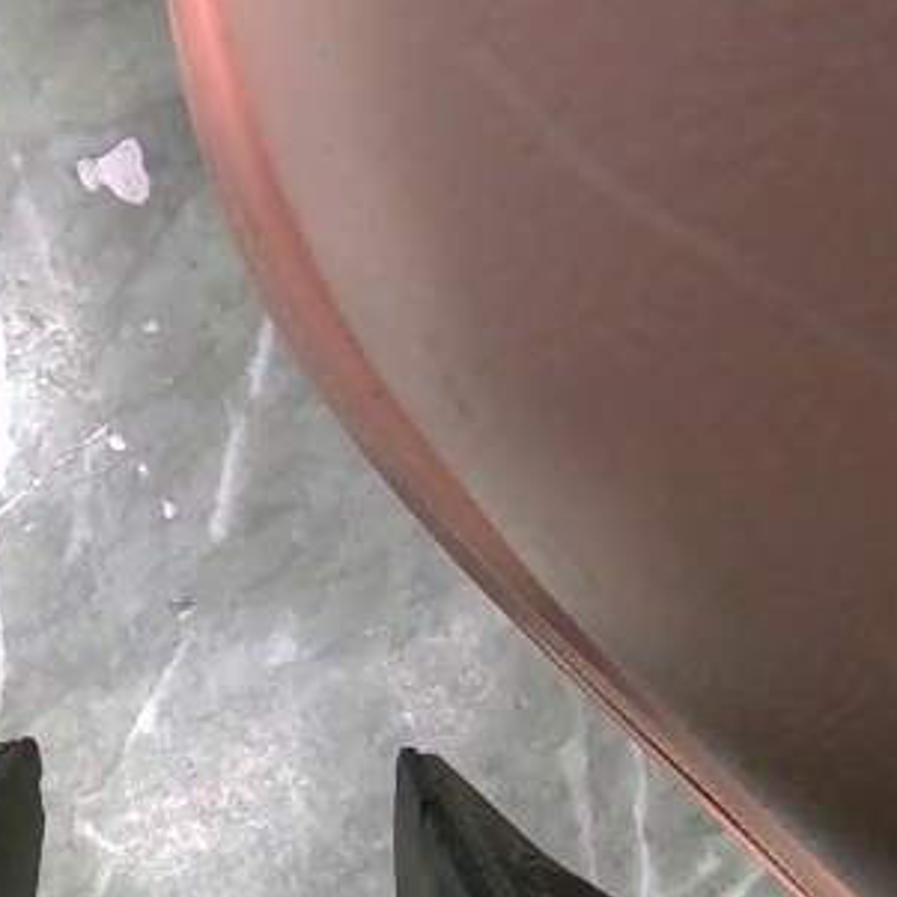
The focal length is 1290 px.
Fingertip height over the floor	0.107m
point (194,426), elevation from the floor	0.000m
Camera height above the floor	0.241m
